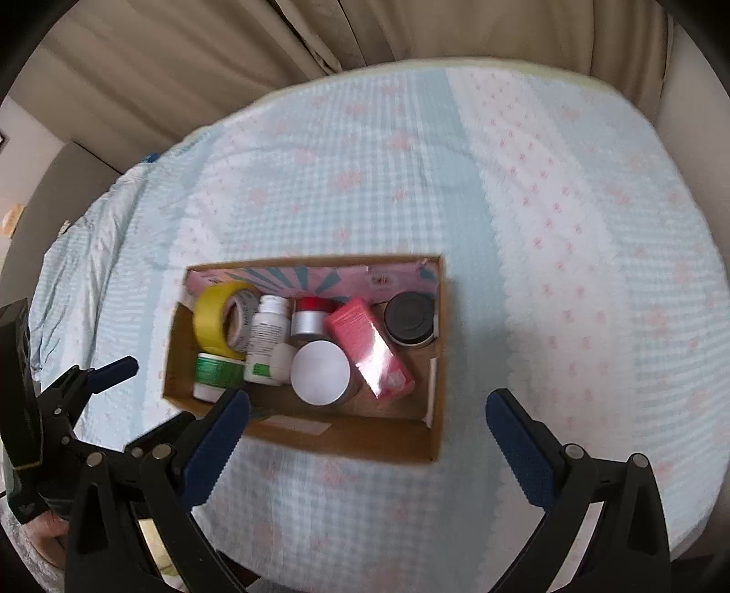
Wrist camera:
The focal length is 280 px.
A robot computes the horizontal offset from the white-lidded jar seen at column 269, row 324 to the black-lidded jar seen at column 409, row 311 in image pixels, with x increasing rightward. Is that offset positive or negative? positive
Which of the image's two halves, right or left, should you print if you want the yellow tape roll out of the print? right
Is it false that the yellow tape roll sits right of the photo's centre? yes
